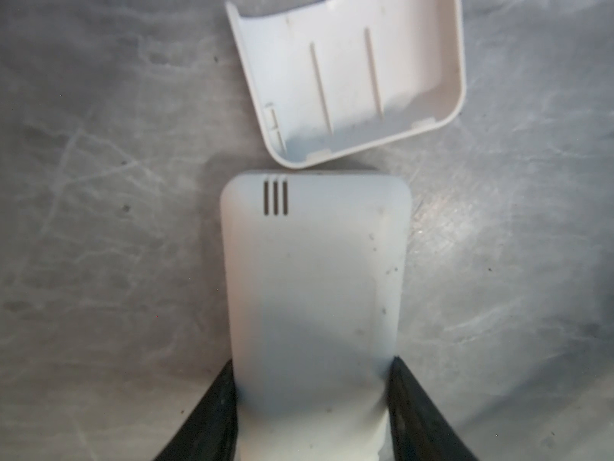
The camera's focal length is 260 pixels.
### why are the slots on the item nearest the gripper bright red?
They aren't red, they're dark slots on a white body.

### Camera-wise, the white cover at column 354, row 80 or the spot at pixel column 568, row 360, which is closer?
The closer one is the white cover at column 354, row 80.

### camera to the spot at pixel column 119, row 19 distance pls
Depth: 2.6 in.

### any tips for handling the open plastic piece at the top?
Pick it up gently by its rim so the thin walls don't flex or crack.

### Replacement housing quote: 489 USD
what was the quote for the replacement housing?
The quote was 489 USD.

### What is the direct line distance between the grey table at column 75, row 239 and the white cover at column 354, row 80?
roughly 3.7 in

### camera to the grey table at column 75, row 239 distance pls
Somewhere near 3.1 in.

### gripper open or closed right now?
Partly open, around the white item

